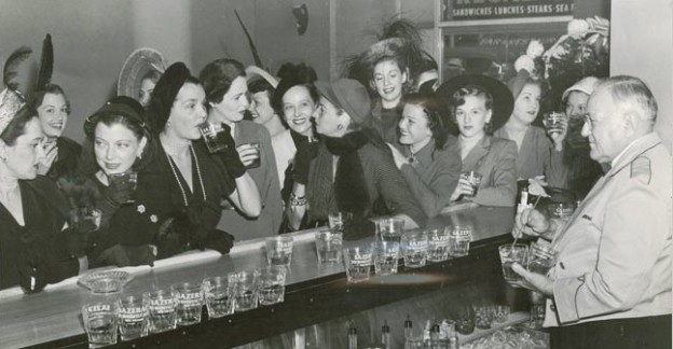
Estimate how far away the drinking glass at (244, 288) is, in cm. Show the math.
Edge pixels: (243, 270), (247, 310)
Physical size ≈ 14.1 cm
Size in pixels = √((247 - 243)² + (310 - 270)²) = 40 px
Focal length ≈ 800 px
Distance from the camera = focal length × physical size / size in pixels = 800 × 14.1 / 40 = 282.0 cm
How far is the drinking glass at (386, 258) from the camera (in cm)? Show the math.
Edge pixels: (385, 241), (385, 274)
Physical size ≈ 14.3 cm
Size in pixels = 274 - 241 = 33 px
Distance from the camera = focal length × physical size / size in pixels = 800 × 14.3 / 33 = 346.7 cm
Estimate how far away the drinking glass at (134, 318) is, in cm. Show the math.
Edge pixels: (132, 295), (132, 339)
Physical size ≈ 13.9 cm
Size in pixels = 339 - 295 = 44 px
Distance from the camera = focal length × physical size / size in pixels = 800 × 13.9 / 44 = 252.7 cm
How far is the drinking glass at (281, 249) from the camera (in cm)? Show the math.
Edge pixels: (287, 235), (287, 267)
Physical size ≈ 13.1 cm
Size in pixels = 267 - 235 = 32 px
Distance from the camera = focal length × physical size / size in pixels = 800 × 13.1 / 32 = 327.5 cm
